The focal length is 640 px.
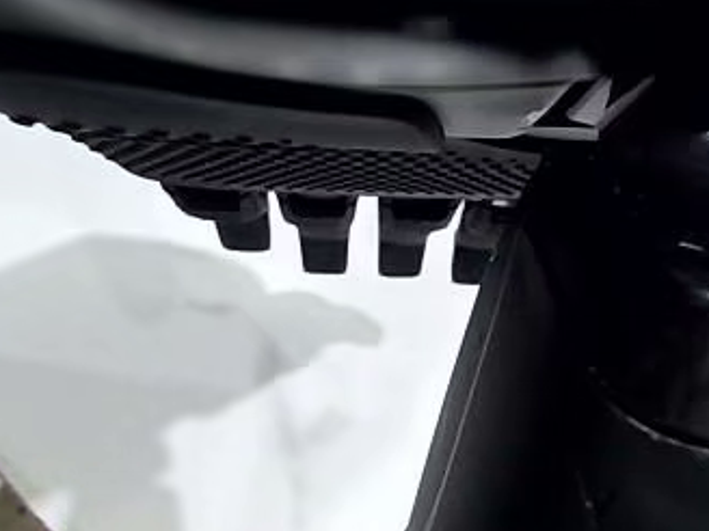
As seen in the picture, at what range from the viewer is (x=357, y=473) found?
0.890 feet

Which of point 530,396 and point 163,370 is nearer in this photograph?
point 530,396

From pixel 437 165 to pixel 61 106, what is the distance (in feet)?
0.12

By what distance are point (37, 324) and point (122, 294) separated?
1.21 inches

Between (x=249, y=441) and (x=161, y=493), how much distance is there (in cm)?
3.8

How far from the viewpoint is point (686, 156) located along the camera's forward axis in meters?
0.06

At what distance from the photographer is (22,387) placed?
235 mm

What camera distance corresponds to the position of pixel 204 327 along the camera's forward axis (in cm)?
26.4

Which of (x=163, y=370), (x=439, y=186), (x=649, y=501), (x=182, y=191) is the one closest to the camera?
(x=649, y=501)

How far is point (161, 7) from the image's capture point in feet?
0.17

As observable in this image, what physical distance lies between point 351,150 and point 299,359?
210mm

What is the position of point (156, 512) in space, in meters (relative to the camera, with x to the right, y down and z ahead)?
(-0.076, 0.094, 0.239)

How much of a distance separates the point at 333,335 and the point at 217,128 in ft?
0.72

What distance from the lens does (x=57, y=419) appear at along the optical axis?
0.775ft

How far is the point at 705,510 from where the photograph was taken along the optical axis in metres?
0.05

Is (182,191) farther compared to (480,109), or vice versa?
(182,191)

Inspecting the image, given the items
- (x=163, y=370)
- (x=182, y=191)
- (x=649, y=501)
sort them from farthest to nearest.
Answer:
(x=163, y=370) > (x=182, y=191) > (x=649, y=501)

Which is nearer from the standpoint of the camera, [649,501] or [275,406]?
[649,501]

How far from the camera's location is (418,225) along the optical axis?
0.12 meters

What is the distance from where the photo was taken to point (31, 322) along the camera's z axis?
0.24 meters

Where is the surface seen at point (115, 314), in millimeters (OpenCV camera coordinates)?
(-91, 20, 253)

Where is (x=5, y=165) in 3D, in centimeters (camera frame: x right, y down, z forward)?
(-12.6, -3.5, 25.2)
